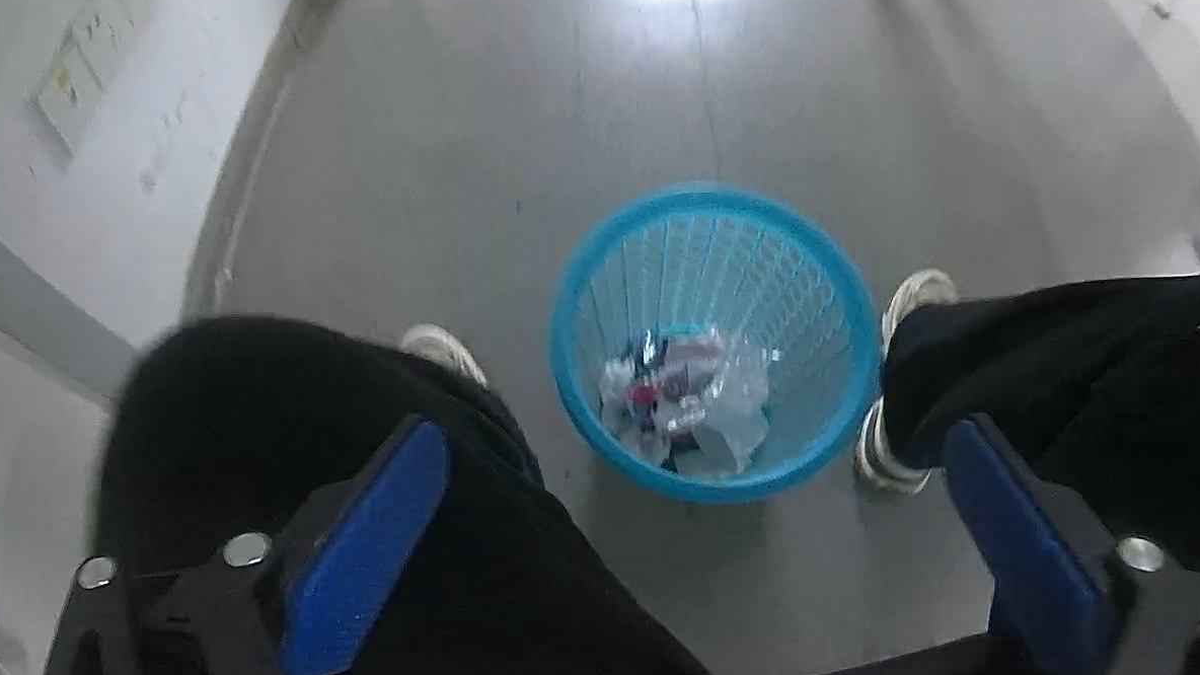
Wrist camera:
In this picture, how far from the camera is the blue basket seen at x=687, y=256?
0.616 m
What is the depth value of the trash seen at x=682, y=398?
0.621 m
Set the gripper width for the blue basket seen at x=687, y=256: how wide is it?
0.265 m
